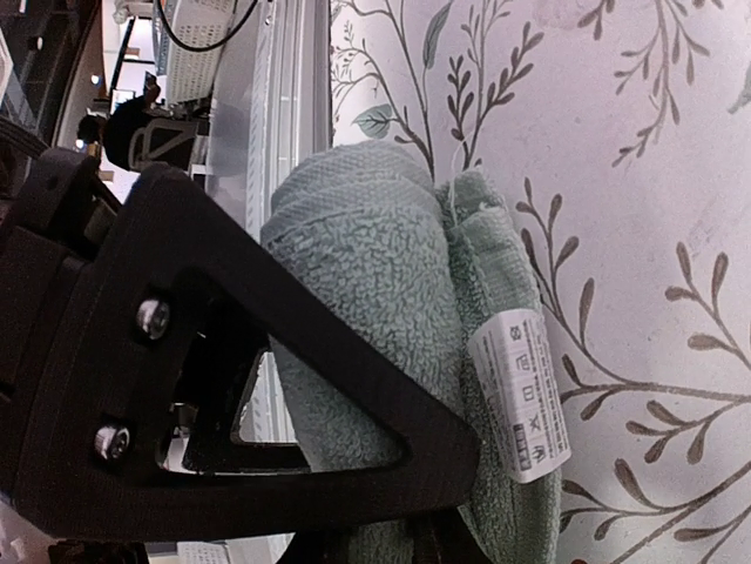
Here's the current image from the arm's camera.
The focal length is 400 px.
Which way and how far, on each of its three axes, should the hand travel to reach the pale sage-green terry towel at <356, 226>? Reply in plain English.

0.5 centimeters left, 6.3 centimeters up and 1.3 centimeters forward in the gripper frame.

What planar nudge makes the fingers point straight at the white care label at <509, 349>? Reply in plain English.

Correction is 2.6 centimeters right and 4.1 centimeters up.

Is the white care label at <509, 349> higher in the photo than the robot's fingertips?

Yes.

